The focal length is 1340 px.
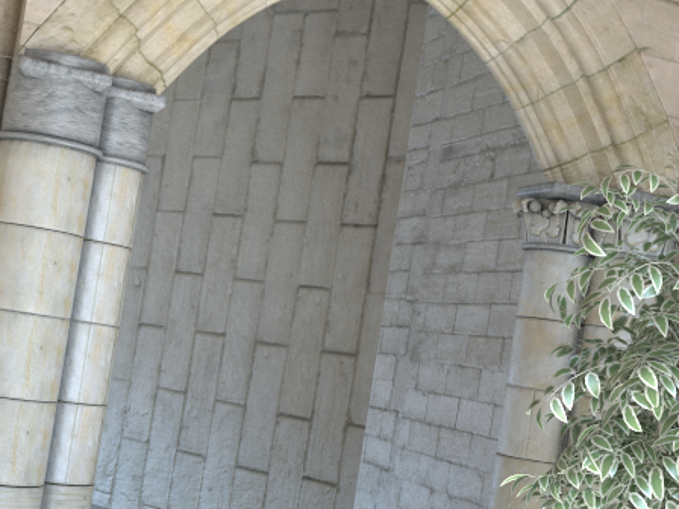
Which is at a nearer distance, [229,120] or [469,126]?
[469,126]

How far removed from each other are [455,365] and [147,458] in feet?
8.57

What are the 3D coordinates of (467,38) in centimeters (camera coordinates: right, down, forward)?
(42, -71, 442)

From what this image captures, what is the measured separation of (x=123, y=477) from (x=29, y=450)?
4.30 m

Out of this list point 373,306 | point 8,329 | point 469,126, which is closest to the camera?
point 8,329

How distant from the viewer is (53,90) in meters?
3.69

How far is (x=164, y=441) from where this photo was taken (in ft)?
25.2

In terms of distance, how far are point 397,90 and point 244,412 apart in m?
1.92

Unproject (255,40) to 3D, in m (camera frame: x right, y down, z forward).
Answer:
(-0.47, -1.21, 7.70)

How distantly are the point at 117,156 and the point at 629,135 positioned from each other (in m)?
1.64

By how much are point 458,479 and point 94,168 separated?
240cm

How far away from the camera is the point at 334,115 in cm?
719

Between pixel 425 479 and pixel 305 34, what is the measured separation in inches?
108

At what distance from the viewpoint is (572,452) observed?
3.31 m

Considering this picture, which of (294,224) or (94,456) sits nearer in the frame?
(94,456)

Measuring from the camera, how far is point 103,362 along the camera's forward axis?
3898 mm

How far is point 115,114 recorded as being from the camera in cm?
390

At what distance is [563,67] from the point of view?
172 inches

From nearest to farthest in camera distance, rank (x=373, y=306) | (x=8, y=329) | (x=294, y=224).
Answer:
(x=8, y=329) → (x=373, y=306) → (x=294, y=224)

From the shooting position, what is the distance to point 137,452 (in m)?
7.82

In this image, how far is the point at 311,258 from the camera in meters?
7.14

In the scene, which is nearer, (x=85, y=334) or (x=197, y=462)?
(x=85, y=334)

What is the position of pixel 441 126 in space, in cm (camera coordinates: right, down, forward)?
(49, -61, 643)
